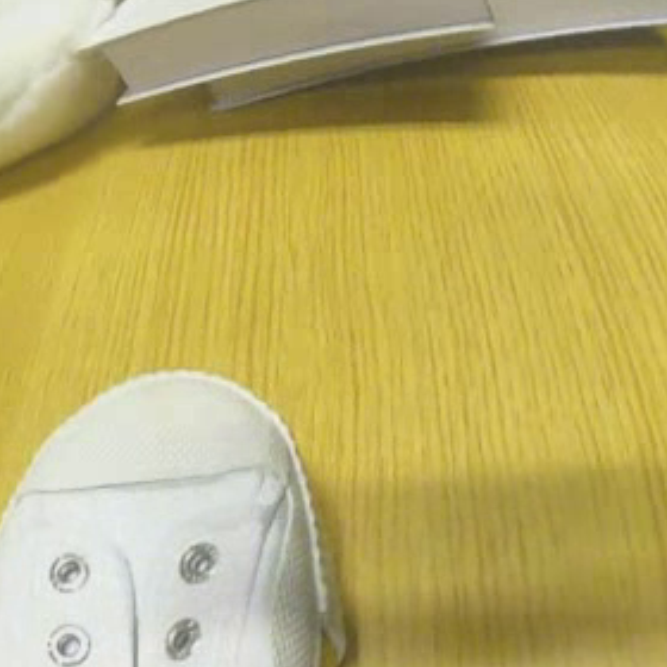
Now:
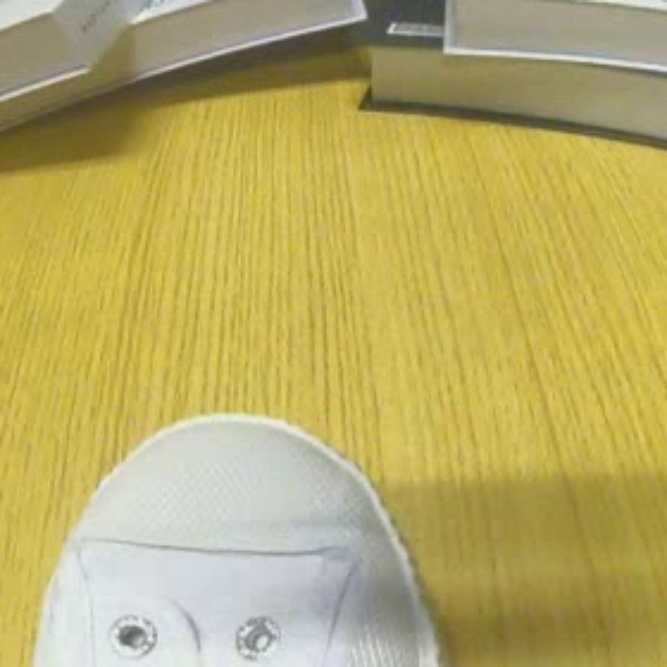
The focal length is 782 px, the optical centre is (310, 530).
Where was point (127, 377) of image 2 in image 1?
[630, 352]
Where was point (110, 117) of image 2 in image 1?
[440, 84]
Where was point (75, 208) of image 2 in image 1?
[470, 170]
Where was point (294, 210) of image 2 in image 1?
out of view
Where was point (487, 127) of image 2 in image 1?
out of view
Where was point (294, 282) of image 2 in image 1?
out of view
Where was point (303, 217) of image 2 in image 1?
out of view
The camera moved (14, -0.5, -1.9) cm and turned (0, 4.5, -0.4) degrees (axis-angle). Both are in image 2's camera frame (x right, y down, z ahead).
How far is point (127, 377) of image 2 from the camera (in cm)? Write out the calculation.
Match in image 1: (630, 352)
Lens distortion: too large to triangulate
Estimated depth ~ 24.5 cm
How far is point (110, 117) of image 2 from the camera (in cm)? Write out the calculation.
Match in image 1: (440, 84)
Lens distortion: too large to triangulate
Estimated depth ~ 32.2 cm
